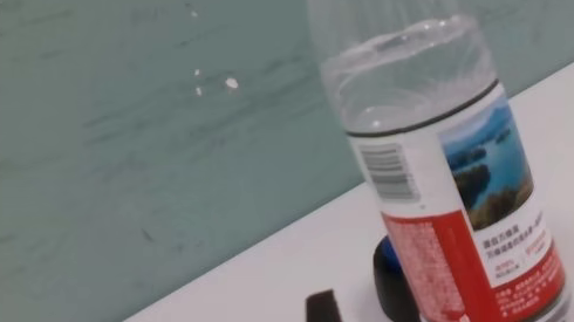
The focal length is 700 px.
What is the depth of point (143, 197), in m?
0.52
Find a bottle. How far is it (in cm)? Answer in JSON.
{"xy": [417, 98], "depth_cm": 25.3}
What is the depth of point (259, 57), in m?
0.55
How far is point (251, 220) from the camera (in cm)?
56.0
